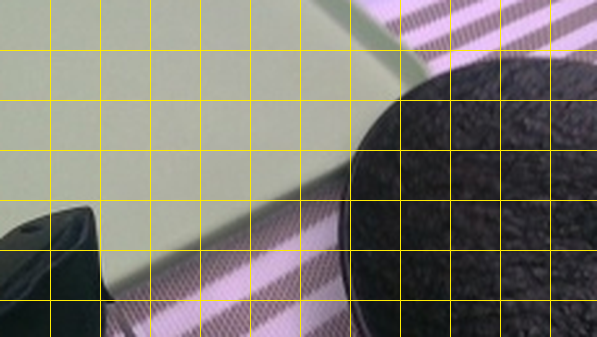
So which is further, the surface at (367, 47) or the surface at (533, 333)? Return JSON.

{"estimate": "surface at (367, 47)"}

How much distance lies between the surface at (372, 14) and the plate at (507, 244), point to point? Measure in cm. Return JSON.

{"estimate_cm": 15.1}

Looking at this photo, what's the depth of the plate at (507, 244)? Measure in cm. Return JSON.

{"estimate_cm": 20.9}

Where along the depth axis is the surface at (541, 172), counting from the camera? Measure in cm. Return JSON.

{"estimate_cm": 23.2}

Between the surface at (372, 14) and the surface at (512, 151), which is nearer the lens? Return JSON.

{"estimate": "surface at (512, 151)"}

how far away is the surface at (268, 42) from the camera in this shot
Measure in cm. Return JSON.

{"estimate_cm": 27.7}

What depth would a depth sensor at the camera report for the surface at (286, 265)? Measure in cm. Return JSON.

{"estimate_cm": 20.5}

